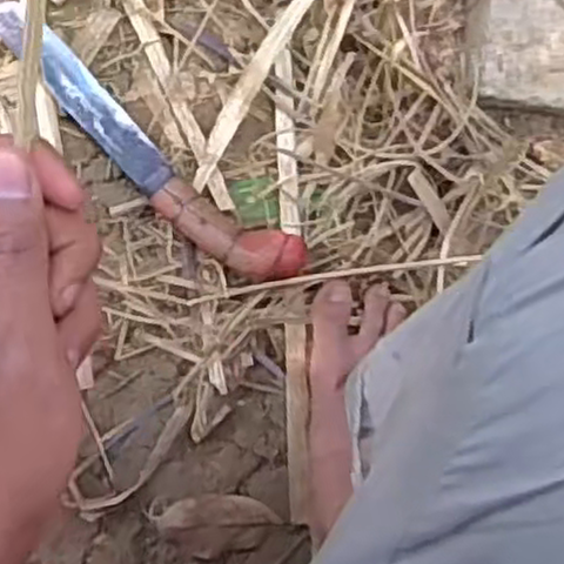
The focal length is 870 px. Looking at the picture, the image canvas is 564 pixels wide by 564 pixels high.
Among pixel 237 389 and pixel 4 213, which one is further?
pixel 237 389

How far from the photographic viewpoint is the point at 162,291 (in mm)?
741

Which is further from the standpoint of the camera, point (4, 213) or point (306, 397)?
point (306, 397)

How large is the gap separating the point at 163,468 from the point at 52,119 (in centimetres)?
30.5

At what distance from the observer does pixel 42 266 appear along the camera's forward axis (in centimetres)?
25.8

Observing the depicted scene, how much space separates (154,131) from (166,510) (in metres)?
0.31

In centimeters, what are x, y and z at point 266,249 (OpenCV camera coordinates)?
(-1.4, -2.7, 72.1)

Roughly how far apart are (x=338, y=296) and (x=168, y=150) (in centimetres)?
18.8

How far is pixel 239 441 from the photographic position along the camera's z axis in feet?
2.47

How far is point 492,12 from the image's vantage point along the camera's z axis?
74.0 cm

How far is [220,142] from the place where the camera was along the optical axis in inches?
29.32

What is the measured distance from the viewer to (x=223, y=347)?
2.414 feet

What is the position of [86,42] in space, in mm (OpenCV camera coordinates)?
(-170, -209, 733)

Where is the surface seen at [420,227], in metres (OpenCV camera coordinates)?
(0.114, -0.049, 0.766)

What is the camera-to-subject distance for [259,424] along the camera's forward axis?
0.76 meters

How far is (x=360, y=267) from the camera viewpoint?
2.449 feet

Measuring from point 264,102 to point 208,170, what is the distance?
8.0 cm

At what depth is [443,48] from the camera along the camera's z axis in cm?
77.4

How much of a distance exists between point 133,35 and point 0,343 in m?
0.55

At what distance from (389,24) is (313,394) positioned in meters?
0.32
